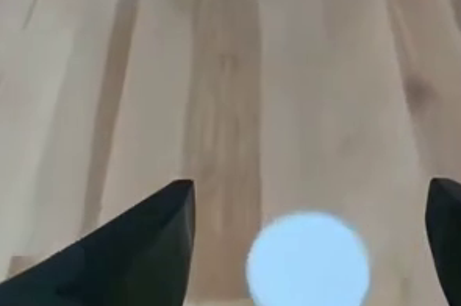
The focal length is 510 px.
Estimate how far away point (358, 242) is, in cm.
18.9
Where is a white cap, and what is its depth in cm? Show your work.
Position in the image: (310, 263)
Edges: (247, 273), (369, 273)
Size in pixels = 369 - 247 = 122 px
Actual size ~ 4.4 cm
Distance from the camera = focal length * actual size / size in pixels = 510 * 4.4 / 122 = 18.4 cm
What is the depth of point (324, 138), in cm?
29.4
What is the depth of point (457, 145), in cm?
28.3
